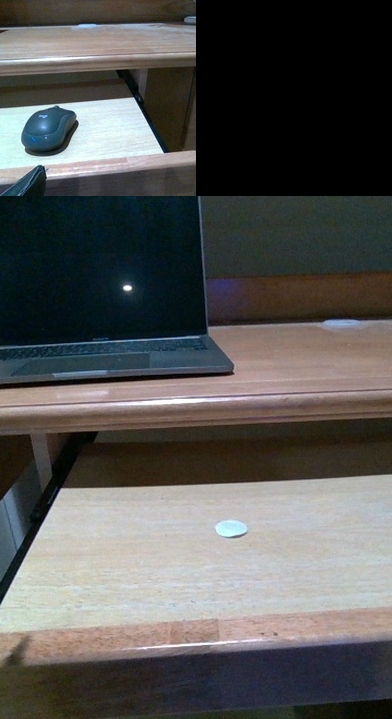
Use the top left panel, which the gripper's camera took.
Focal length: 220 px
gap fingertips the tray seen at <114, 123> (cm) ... 22
